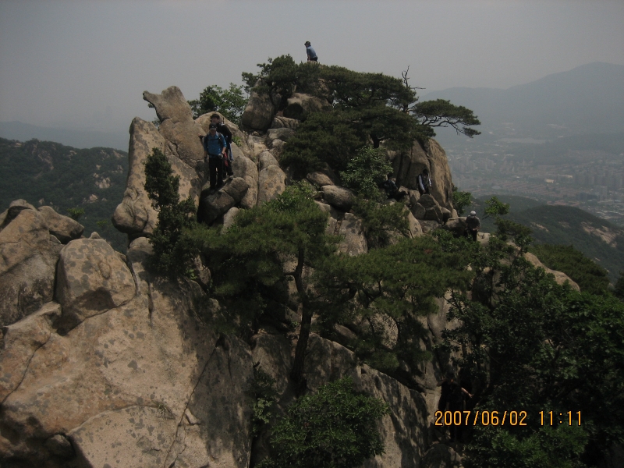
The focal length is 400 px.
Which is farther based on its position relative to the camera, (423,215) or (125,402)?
(423,215)

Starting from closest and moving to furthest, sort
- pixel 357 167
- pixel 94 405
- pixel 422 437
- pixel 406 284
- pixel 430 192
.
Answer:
pixel 94 405 → pixel 406 284 → pixel 422 437 → pixel 357 167 → pixel 430 192

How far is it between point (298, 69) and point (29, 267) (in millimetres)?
17145

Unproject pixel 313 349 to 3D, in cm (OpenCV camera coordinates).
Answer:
(4, 354, 1211)

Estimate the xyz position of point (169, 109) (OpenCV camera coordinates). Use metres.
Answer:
(-5.27, -4.61, 14.69)

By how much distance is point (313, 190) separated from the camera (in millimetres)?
16125

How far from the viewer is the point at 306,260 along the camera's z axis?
11.4 metres

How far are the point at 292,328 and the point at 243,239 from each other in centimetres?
439

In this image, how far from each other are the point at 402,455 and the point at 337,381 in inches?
151

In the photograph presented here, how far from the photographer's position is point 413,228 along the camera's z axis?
684 inches

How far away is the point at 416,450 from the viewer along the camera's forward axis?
39.0ft

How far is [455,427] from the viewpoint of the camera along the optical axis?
12164 mm

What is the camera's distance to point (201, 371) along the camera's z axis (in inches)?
394

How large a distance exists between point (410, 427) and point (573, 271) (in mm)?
13186

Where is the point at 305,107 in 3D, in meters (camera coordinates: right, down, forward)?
(-0.37, -7.00, 21.89)

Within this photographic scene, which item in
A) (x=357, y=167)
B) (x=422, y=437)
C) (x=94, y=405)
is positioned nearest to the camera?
(x=94, y=405)

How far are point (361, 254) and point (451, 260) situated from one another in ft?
9.27

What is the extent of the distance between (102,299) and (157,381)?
228 centimetres

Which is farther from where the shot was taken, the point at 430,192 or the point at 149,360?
the point at 430,192

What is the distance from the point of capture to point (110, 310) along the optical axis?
30.3 ft

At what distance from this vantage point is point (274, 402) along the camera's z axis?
35.2 feet

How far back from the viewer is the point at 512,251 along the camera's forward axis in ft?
47.3

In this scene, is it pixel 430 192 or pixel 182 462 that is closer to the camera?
pixel 182 462
